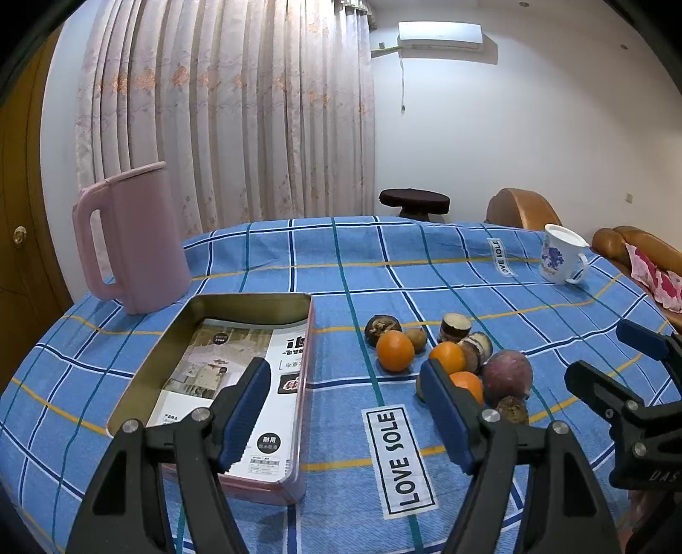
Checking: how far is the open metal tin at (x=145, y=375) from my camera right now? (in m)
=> 0.174
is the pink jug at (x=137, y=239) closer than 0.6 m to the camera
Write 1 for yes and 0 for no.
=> 1
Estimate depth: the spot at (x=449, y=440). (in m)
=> 0.074
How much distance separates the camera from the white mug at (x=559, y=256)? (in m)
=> 0.363
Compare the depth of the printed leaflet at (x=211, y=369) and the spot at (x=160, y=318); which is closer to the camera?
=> printed leaflet at (x=211, y=369)
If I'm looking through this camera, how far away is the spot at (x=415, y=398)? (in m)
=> 0.207
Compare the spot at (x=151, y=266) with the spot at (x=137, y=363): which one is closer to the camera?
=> spot at (x=137, y=363)
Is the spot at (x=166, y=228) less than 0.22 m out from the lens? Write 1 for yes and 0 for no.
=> 0
